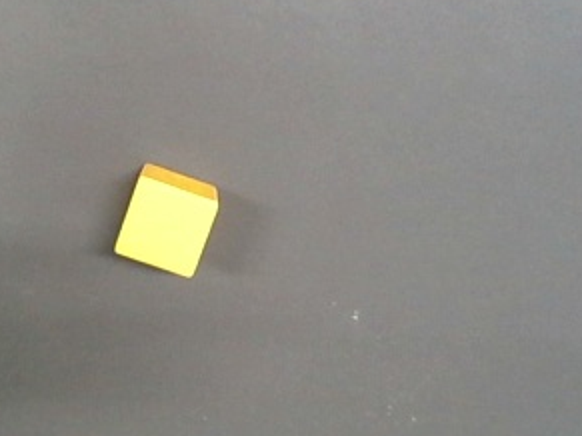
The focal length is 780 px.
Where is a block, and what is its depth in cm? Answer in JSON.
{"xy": [167, 221], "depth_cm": 46.3}
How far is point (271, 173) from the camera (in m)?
0.509
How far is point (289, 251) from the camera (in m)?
0.520
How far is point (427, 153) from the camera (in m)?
0.507
